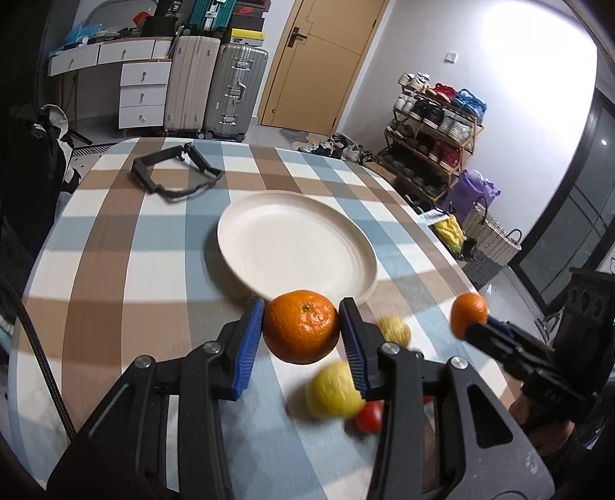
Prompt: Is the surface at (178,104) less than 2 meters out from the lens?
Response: Yep.

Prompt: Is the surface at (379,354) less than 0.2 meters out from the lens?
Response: Yep.

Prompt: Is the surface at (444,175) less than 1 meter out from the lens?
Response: Nope.

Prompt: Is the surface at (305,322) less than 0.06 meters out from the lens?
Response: Nope.

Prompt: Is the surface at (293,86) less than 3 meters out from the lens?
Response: Yep.

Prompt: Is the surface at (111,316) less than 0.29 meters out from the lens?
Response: Yep.

